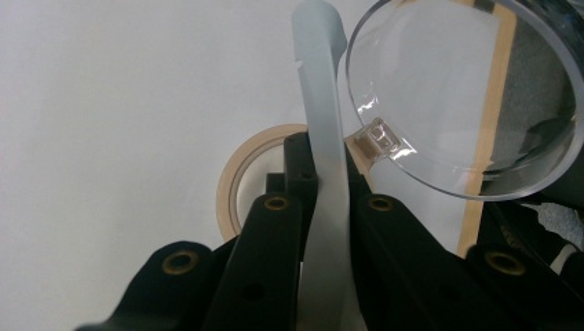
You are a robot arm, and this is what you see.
**Question:** quick q: the spot at [123, 14] under 40 centimetres from the cam?
1) Yes
2) No
**Answer:** 1

**Question:** quick q: the bench seen at [102, 138] under 10 centimetres from the cam?
1) Yes
2) No
**Answer:** 2

**Question:** quick q: the masking tape roll seen at [232, 179] under 9 centimetres from the cam?
1) No
2) Yes
**Answer:** 1

**Question:** quick q: the spot at [146, 65] under 20 centimetres from the cam?
1) Yes
2) No
**Answer:** 2

**Question:** quick q: the spot at [101, 82] under 20 centimetres from the cam?
1) Yes
2) No
**Answer:** 2

**Question:** quick q: the spot at [186, 21] under 10 centimetres from the cam?
1) Yes
2) No
**Answer:** 2

**Question:** Guess how far the spot at [181, 146] is from the lens.
1) 23.9 centimetres
2) 15.2 centimetres
**Answer:** 1

